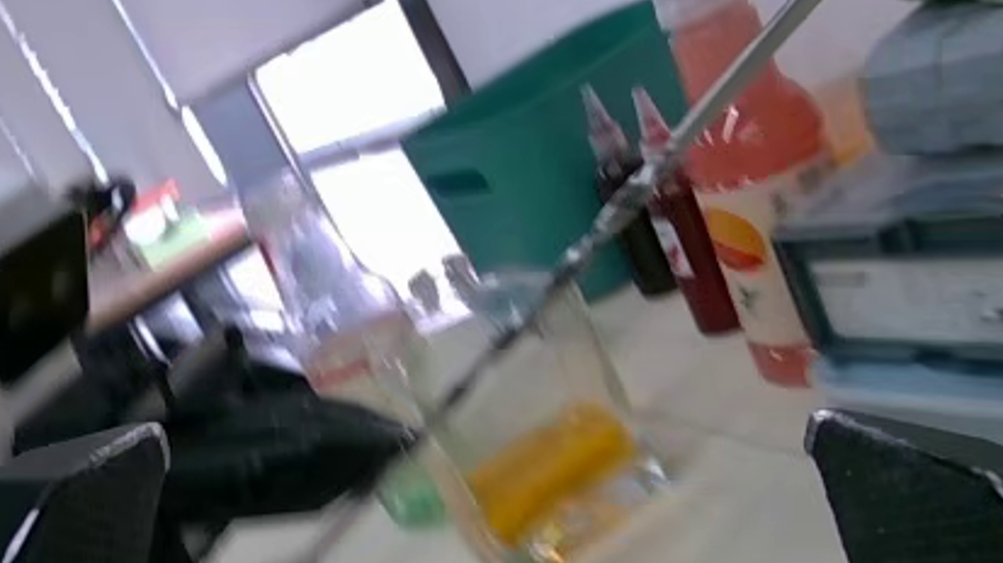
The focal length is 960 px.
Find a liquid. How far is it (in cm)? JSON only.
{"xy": [584, 447], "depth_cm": 41.3}
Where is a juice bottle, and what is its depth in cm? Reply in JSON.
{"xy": [756, 163], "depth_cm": 41.7}
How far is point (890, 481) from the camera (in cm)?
8.7
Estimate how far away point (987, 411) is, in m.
0.330
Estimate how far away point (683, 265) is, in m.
0.526
